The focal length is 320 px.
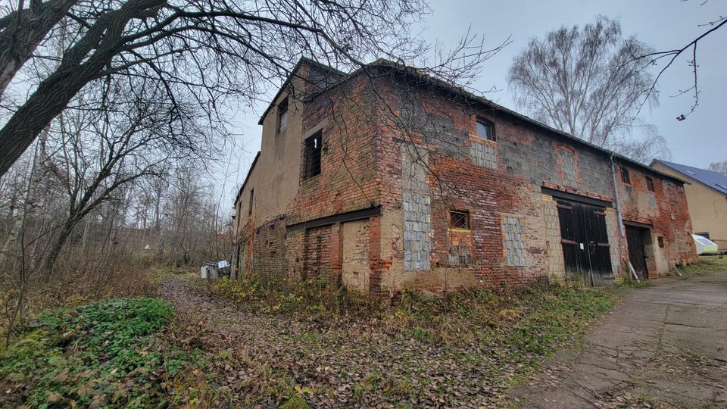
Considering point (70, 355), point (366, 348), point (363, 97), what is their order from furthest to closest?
point (363, 97) > point (366, 348) > point (70, 355)

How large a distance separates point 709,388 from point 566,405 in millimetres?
1898

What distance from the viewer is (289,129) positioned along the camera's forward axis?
11375mm

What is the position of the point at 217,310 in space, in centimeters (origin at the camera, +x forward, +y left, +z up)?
(794, 367, -268)

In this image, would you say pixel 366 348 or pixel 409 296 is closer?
pixel 366 348

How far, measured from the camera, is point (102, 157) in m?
8.56

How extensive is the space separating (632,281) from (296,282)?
40.4ft

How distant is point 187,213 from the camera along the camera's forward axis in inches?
925

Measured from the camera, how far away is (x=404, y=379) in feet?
12.9

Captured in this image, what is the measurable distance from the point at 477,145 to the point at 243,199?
13060mm

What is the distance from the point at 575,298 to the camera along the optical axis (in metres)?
8.66

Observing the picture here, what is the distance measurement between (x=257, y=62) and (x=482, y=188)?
6800mm

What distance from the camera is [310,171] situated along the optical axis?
32.9 ft

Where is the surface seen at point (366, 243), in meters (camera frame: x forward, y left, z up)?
(7.27, -0.08, -0.90)

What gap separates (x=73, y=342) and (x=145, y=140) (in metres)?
5.57

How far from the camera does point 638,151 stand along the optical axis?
2236 cm

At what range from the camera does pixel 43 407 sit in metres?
2.66

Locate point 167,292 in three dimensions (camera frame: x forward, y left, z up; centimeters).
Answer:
(1070, 663, -299)

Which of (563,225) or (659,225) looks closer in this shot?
(563,225)

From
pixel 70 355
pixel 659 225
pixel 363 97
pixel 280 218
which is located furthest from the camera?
pixel 659 225

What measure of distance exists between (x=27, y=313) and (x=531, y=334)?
816cm

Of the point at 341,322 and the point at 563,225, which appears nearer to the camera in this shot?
the point at 341,322

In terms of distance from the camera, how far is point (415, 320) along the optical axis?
6180 millimetres
